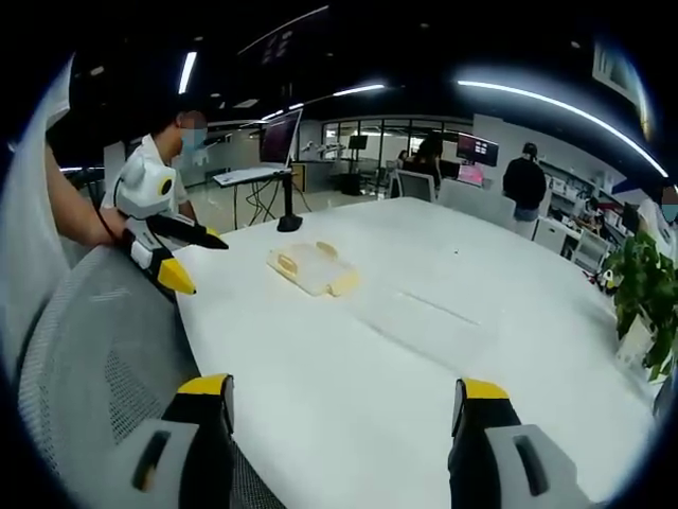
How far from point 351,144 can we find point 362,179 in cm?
90.0

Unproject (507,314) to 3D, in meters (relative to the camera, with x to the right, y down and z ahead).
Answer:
(0.304, 0.079, 0.317)

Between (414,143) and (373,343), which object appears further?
(414,143)

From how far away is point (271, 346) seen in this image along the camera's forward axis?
25.5 cm

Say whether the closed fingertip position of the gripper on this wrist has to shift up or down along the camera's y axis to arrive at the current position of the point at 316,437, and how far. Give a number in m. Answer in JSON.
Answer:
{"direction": "down", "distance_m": 0.095}

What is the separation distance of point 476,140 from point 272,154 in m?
2.816

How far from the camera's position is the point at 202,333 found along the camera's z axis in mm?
257

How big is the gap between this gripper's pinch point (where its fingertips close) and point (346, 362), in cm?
12.6

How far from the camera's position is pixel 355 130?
5.010 metres

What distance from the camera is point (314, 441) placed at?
157 millimetres

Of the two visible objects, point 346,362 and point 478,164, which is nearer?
point 346,362

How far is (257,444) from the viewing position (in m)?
0.146

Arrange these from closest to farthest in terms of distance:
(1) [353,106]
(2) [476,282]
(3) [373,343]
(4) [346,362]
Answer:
(4) [346,362] < (3) [373,343] < (2) [476,282] < (1) [353,106]

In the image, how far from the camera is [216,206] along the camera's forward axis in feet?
11.394

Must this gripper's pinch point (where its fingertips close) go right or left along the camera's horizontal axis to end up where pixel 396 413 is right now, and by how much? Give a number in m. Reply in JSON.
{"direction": "right", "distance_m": 0.045}

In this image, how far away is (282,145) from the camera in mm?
742

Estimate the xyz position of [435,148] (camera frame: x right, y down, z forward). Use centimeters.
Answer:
(86.2, -110.2, 166.8)

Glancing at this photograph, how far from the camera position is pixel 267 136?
0.872m

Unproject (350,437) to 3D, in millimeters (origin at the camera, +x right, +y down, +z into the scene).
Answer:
(9, 152, 163)

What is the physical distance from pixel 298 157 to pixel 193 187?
2641mm

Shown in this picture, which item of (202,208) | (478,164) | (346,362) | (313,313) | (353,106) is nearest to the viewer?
(346,362)

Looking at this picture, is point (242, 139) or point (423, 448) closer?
point (423, 448)

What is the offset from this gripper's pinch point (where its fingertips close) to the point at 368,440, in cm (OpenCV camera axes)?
(1.4, 9.9, 3.2)

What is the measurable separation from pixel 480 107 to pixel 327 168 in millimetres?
3950

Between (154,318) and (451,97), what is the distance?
5880 mm

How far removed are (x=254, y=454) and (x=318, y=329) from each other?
7.09 inches

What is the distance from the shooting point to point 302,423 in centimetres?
17.3
